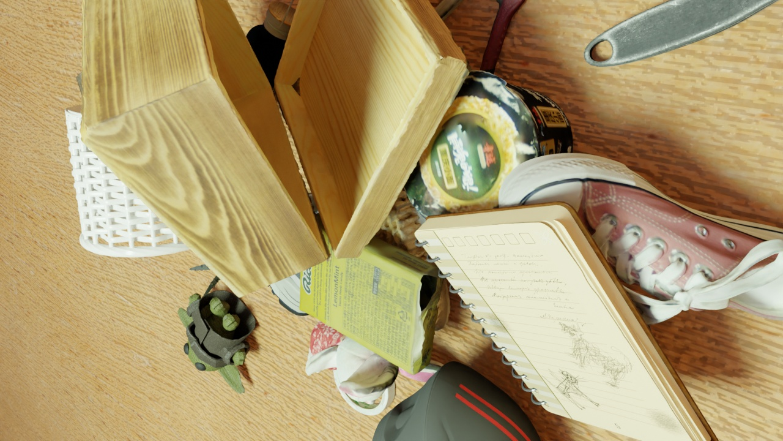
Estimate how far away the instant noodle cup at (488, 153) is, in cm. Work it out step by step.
Opposite edges: (501, 78), (420, 220)
True size ≈ 14.5 cm
Size in the image = √((501 − 420)² + (220 − 78)²) = 163 px
Focal length ≈ 560 px
Depth = focal length × true size / size in the image = 560 × 14.5 / 163 = 49.8 cm
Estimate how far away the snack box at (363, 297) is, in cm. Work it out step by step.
Opposite edges: (299, 274), (430, 352)
True size ≈ 16.3 cm
Size in the image = √((430 − 299)² + (352 − 274)²) = 152 px
Depth = focal length × true size / size in the image = 560 × 16.3 / 152 = 60.1 cm
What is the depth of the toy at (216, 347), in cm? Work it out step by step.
Opposite edges: (232, 293), (232, 389)
True size ≈ 15.2 cm
Size in the image = 389 − 293 = 96 px
Depth = focal length × true size / size in the image = 560 × 15.2 / 96 = 88.7 cm
